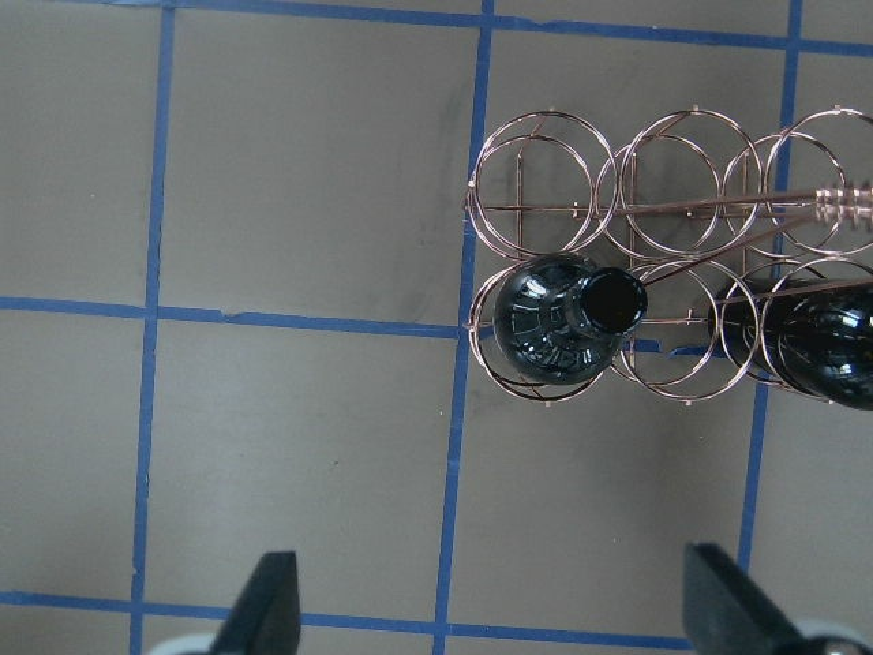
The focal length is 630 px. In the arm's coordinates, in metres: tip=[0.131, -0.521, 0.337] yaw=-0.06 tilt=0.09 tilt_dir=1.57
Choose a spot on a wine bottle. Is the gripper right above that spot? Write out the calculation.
Wine bottle: pixel (570, 310)
Going straight down, the gripper lands at: (459, 400)
Gap right in the image ~ 0.041 m
Gap up in the image ~ 0.065 m
Image right, in the arm's axes = (cos(yaw), sin(yaw)) = (cos(-0.06), sin(-0.06)) = (0.998, -0.060)
Image up, in the arm's axes = (-sin(yaw), cos(yaw)) = (0.060, 0.998)
Move = gap right * image right + gap up * image up = 0.041 * (0.998, -0.060) + 0.065 * (0.060, 0.998) = (0.045, 0.062) m
Goal = tip + move = (0.131, -0.521) + (0.045, 0.062) = (0.176, -0.459) m
Length of the move = sqrt(0.045**2 + 0.062**2) = 0.077 m
Lined up (within 0.02 m)? 0.077 >= 0.02, so no
